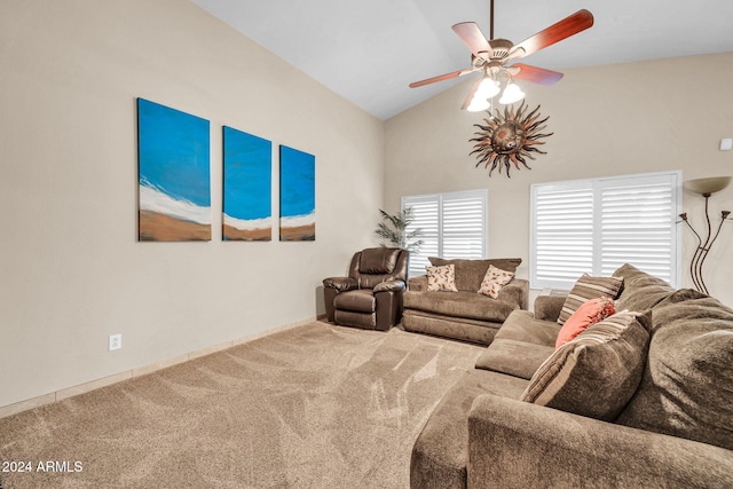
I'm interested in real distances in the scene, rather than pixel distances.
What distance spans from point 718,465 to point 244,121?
4010mm

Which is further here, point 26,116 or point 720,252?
point 720,252

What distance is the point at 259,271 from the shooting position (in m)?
3.67

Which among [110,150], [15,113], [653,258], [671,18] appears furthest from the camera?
[653,258]

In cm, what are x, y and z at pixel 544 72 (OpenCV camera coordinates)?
(146, -141, 253)

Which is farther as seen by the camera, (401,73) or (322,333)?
(401,73)

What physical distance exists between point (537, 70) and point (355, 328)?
333 cm

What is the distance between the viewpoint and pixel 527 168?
4734mm

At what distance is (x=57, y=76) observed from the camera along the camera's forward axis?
7.23 ft

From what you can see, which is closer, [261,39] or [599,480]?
[599,480]

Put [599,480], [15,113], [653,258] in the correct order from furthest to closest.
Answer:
[653,258] → [15,113] → [599,480]

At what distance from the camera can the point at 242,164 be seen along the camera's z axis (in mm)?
3449

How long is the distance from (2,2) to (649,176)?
6361 mm

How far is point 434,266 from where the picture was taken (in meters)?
4.45

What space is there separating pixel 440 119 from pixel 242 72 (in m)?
3.34

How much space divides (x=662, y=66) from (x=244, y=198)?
17.8 feet

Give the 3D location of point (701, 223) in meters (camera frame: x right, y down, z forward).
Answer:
(4.04, -0.25, 3.73)

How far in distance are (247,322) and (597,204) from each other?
4821mm

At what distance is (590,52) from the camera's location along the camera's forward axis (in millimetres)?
3938

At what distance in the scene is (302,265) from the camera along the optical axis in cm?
425

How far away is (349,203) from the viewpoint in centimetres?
516

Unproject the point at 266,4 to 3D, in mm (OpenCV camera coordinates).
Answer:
(-973, -2334, 3004)

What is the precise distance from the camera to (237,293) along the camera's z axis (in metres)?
3.43
